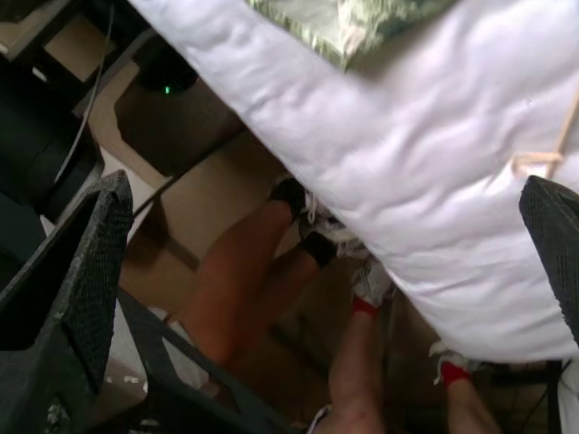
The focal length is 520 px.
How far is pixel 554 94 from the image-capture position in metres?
0.33

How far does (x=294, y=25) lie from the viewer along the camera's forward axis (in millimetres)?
343

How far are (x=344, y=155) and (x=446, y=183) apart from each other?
3.42 inches

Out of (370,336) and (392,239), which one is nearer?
(392,239)

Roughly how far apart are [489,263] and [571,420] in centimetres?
79.4

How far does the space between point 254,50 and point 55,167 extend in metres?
0.17

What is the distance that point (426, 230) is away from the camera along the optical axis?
469mm

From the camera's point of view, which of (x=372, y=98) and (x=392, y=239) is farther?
(x=392, y=239)

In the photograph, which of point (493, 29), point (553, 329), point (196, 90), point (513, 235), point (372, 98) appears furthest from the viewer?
point (196, 90)

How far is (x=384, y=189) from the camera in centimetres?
44.2

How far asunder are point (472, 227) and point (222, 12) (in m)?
0.27

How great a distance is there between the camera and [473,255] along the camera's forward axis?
474 millimetres

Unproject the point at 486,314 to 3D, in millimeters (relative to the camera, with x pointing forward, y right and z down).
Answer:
(541, 209, 104)

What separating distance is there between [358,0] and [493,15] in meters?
0.08

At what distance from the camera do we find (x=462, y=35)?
0.32 meters

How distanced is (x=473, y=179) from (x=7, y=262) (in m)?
0.33

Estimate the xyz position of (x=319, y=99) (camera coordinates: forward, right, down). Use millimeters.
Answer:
(390, 22, -90)

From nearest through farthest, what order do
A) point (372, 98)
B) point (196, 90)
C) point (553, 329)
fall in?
point (372, 98), point (553, 329), point (196, 90)

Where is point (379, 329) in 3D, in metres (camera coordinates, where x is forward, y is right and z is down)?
(1.396, 0.245, 0.307)

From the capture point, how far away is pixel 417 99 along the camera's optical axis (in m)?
0.36

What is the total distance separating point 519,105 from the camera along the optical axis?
13.58 inches

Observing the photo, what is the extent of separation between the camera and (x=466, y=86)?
1.131ft
